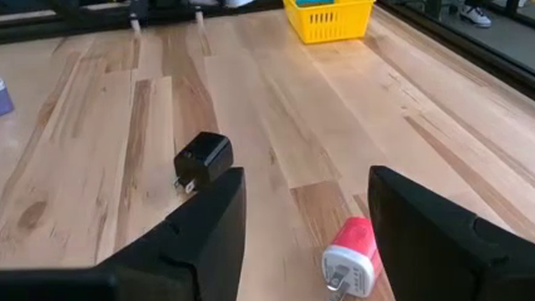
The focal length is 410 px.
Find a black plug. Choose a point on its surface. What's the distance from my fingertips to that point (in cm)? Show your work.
Where the fingertips would meet: at (313, 182), depth ≈ 10.9 cm
Black plug: at (202, 161), depth ≈ 30.9 cm
Forward = object depth - fingertip depth = 30.9 - 10.9 = 20.0 cm
Right of the fingertips ≈ -6.5 cm
Down from the fingertips ≈ 1.8 cm
Distance = √(forward² + right² + down²) = √(20.0² + (-6.5)² + 1.8²) = 21.1 cm
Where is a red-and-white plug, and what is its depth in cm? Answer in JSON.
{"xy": [350, 261], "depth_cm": 22.1}
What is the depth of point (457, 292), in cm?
6.5
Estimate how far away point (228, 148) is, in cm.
33.4
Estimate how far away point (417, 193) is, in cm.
8.6
